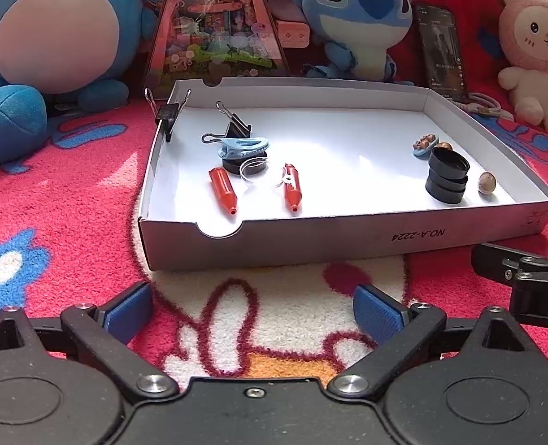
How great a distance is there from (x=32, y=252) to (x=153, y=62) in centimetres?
27.3

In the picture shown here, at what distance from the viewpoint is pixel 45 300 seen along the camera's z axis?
0.141 metres

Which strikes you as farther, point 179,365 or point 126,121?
point 126,121

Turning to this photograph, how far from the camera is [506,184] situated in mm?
255

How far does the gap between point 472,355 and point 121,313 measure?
10.9 cm

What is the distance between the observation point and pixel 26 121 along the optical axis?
22.7 cm

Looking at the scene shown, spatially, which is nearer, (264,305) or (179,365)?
(179,365)

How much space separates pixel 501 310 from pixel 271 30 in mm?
355

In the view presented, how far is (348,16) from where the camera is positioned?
32.6 cm

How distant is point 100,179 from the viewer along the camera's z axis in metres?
0.224

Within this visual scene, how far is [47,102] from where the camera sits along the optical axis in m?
0.309

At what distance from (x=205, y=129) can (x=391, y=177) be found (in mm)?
167

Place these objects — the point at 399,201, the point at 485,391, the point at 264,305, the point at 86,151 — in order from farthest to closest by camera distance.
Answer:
the point at 86,151 → the point at 399,201 → the point at 264,305 → the point at 485,391

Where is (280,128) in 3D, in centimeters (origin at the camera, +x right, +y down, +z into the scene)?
(0.6, -8.7, 30.0)

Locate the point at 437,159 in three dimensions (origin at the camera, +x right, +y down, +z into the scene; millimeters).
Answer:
(122, -45, 226)

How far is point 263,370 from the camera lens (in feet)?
0.429

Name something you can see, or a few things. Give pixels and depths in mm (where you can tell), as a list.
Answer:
- triangular toy box (217, 13): 326 mm
- clear ring (253, 167)
- shallow white cardboard box (347, 232): 166 mm

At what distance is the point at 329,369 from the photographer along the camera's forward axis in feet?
0.438
